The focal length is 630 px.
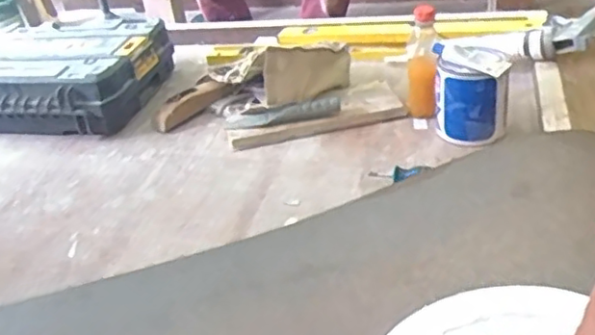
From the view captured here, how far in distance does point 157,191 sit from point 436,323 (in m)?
0.465

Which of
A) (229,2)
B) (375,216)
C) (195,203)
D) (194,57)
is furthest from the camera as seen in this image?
(229,2)

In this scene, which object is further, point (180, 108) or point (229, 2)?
point (229, 2)

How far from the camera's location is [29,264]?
799 millimetres

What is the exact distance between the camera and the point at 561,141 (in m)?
0.856

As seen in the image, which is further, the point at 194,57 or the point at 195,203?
the point at 194,57

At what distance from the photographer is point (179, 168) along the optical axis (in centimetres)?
97.6

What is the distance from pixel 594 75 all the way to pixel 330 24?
0.835 metres

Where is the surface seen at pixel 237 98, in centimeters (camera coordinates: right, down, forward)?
(-10.9, -12.4, 113.4)

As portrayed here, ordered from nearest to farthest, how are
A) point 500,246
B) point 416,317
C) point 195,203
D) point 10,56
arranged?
point 416,317
point 500,246
point 195,203
point 10,56

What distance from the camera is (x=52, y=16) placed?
2.566 metres

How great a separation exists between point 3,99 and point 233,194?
1.483ft

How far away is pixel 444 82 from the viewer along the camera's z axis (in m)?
0.952

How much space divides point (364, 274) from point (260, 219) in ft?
0.576

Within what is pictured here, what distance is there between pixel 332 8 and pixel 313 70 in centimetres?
43.2

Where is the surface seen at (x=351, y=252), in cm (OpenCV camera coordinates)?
(6.4, 10.3, 78.4)

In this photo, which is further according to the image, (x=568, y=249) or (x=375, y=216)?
(x=375, y=216)

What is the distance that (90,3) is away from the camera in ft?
8.743

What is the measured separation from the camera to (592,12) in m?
1.065

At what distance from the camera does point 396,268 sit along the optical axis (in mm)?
743

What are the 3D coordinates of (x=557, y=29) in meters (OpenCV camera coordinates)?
(0.415, -0.223, 1.054)

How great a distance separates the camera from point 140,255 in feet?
2.654

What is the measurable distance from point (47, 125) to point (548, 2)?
1.593m
